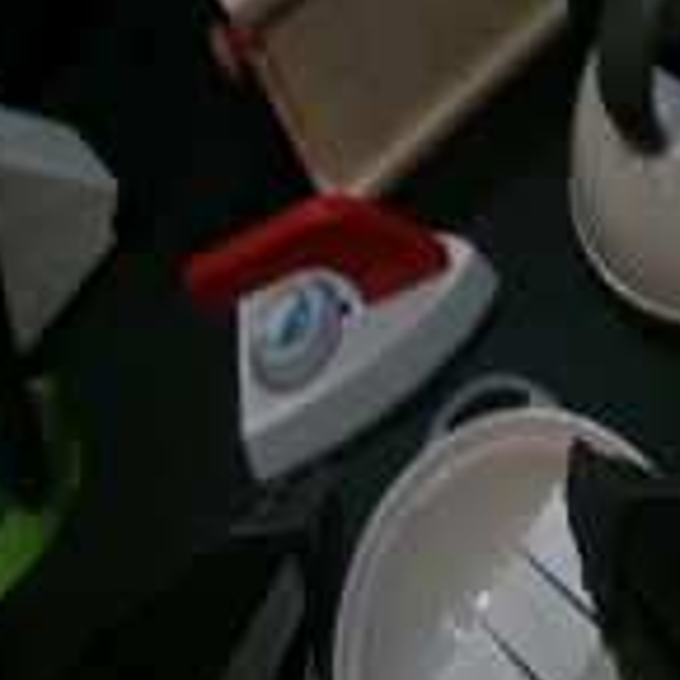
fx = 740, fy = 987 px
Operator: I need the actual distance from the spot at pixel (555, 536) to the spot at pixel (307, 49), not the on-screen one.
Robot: 18.7 cm
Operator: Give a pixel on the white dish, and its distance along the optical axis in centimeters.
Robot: (471, 649), 23.3 cm
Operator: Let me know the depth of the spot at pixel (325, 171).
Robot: 36.4 cm
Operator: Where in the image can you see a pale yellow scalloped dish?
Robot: no pale yellow scalloped dish in this image
